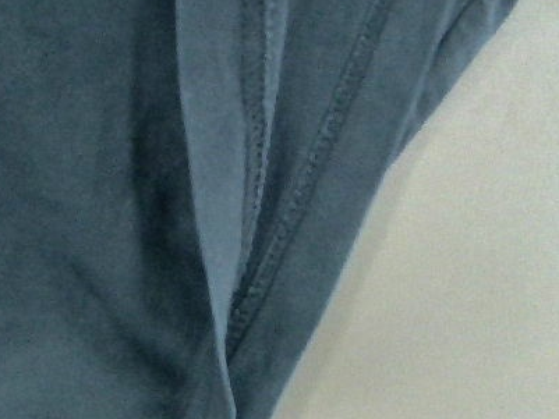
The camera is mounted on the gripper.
pixel (545, 38) or pixel (255, 352) in front - pixel (255, 352)
pixel (173, 305) camera depth - 16.8 cm
range offset pixel (487, 323) behind pixel (275, 91) - 6.1 cm
pixel (154, 241) z-depth - 16.2 cm
range to pixel (112, 312) - 16.3 cm
